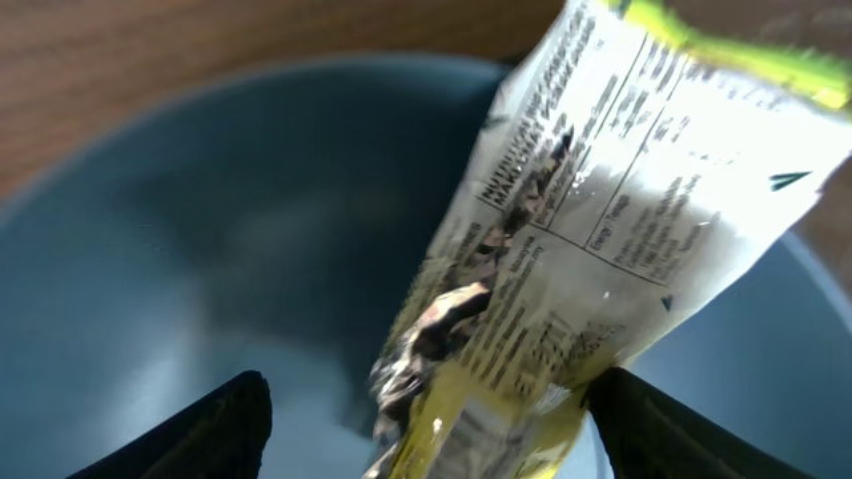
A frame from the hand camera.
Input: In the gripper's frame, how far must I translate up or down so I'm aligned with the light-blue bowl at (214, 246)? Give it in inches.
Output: 0.9 inches up
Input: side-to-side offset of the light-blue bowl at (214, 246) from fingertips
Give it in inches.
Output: 2.2 inches left
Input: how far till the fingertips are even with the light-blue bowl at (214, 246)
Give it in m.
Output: approx. 0.029 metres
